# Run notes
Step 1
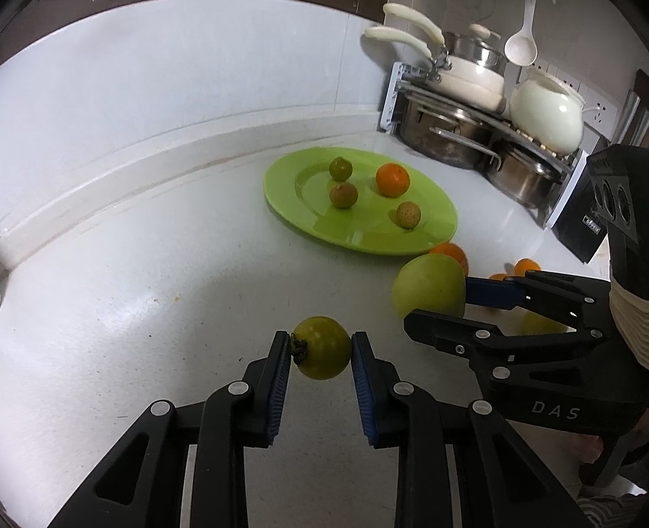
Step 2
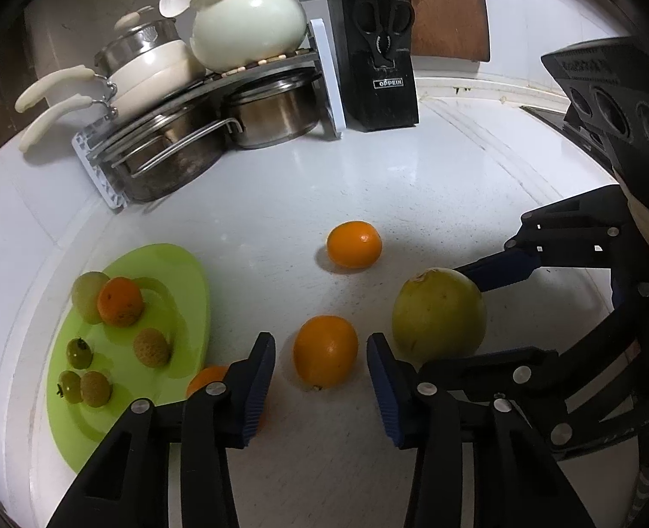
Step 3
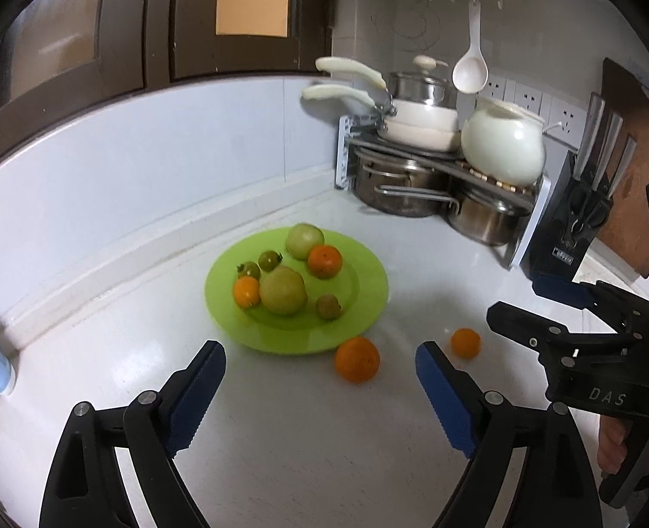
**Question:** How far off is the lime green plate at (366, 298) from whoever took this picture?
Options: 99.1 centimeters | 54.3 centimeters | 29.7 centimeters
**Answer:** 29.7 centimeters

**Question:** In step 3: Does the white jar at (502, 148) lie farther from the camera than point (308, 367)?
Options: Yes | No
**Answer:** Yes

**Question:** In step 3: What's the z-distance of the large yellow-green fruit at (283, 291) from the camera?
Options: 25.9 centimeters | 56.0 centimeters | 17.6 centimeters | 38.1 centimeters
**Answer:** 25.9 centimeters

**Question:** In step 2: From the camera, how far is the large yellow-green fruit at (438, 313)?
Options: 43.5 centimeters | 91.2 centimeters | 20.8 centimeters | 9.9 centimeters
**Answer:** 9.9 centimeters

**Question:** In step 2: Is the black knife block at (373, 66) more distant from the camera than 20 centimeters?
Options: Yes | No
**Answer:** Yes

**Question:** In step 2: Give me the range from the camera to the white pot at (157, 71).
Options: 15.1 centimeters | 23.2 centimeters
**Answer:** 23.2 centimeters

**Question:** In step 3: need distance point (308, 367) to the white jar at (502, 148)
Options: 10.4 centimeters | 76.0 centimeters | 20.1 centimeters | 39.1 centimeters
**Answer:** 39.1 centimeters

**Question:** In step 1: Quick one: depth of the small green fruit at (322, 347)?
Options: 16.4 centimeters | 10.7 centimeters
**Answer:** 10.7 centimeters

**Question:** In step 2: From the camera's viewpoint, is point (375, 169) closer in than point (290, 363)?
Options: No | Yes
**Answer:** No

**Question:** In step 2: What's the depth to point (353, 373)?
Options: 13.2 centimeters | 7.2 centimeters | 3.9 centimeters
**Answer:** 13.2 centimeters

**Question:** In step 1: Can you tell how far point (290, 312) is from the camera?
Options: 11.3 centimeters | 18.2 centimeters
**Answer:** 18.2 centimeters

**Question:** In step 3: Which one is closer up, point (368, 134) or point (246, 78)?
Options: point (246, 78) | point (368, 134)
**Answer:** point (246, 78)

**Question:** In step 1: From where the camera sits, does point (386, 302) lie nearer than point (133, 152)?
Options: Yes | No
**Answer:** Yes

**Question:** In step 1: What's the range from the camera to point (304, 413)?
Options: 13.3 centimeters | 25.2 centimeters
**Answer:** 13.3 centimeters

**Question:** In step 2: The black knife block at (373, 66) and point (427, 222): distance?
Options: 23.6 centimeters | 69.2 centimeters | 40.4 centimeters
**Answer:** 23.6 centimeters

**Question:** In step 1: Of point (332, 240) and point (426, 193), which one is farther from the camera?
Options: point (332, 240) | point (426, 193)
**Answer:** point (426, 193)

